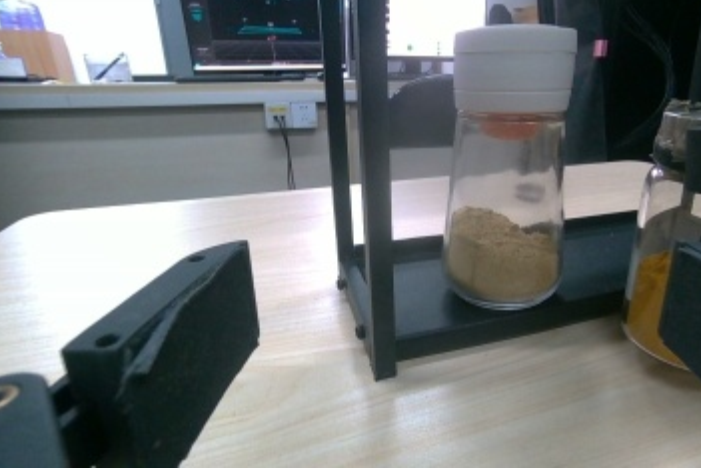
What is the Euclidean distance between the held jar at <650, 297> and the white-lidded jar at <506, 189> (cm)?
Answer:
roughly 8.1 centimetres
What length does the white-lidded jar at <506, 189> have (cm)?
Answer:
roughly 13.5 centimetres
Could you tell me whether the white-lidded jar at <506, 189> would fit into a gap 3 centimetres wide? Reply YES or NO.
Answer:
NO
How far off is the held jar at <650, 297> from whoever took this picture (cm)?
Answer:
roughly 19.5 centimetres
